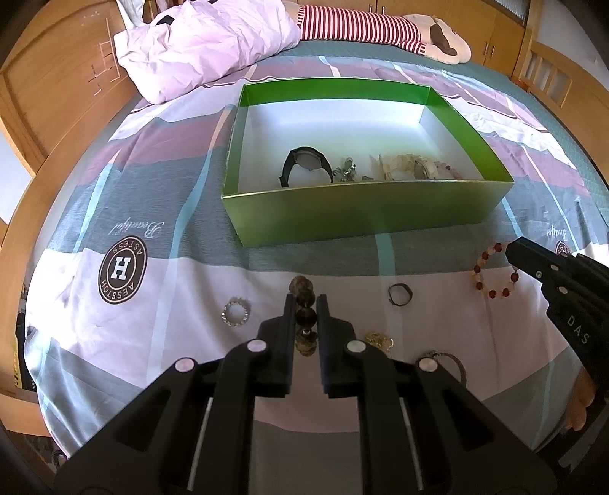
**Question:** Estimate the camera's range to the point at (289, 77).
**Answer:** About 42 cm.

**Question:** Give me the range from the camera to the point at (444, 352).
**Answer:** Around 16 cm.

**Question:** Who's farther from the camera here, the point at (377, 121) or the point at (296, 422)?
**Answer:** the point at (377, 121)

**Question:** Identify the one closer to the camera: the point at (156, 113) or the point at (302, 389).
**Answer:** The point at (302, 389), it seems.

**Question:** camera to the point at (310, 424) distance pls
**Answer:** I'd say 14 cm.

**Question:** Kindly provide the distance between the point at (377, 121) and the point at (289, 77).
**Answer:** About 25 cm, straight-line.

